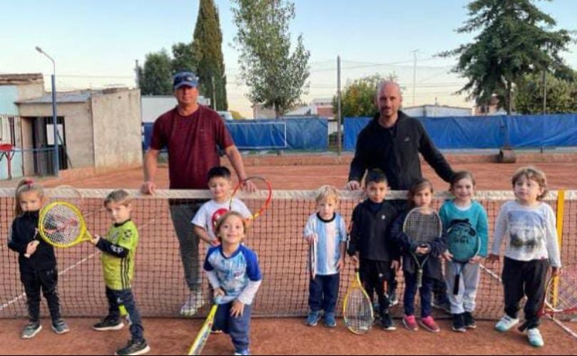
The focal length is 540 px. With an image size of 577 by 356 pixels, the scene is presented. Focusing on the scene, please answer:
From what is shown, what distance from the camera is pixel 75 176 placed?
19.8 metres

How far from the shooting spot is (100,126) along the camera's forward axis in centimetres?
2177

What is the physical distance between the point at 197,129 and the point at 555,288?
3.61m

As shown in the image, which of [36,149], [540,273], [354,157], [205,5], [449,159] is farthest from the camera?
[205,5]

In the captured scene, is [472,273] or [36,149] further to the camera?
[36,149]

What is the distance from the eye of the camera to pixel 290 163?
25078mm

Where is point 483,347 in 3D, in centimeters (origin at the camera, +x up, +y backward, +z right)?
(-137, -430, 157)

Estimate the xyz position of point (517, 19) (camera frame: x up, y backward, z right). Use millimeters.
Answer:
(9145, -30859, 13193)

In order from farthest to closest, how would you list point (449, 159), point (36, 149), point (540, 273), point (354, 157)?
1. point (449, 159)
2. point (36, 149)
3. point (354, 157)
4. point (540, 273)

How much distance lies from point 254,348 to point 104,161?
63.5 feet

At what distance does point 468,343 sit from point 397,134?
185 centimetres

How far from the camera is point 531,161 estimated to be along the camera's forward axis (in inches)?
958

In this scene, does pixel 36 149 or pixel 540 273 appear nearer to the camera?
pixel 540 273

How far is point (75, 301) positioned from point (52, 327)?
874mm

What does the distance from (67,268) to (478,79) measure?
1134 inches

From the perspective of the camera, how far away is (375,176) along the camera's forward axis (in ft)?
15.0

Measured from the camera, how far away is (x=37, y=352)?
4312mm

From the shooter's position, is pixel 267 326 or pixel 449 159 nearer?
pixel 267 326

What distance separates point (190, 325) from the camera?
192 inches

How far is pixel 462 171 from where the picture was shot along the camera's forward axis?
15.5ft

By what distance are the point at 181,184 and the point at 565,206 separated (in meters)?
8.73

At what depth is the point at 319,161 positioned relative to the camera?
81.0ft

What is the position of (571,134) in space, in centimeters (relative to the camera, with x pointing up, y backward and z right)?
(202, -2505, 1324)
